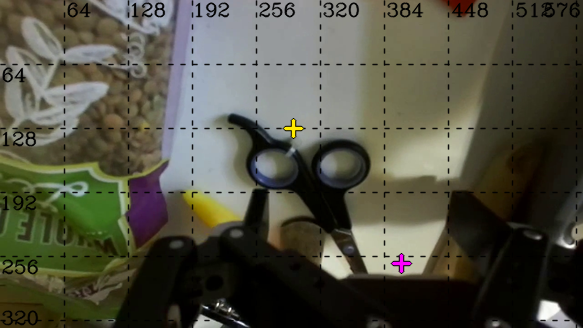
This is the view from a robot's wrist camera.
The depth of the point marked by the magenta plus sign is 209 mm.
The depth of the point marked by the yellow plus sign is 158 mm.
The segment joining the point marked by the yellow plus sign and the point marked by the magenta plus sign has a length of 116 mm.
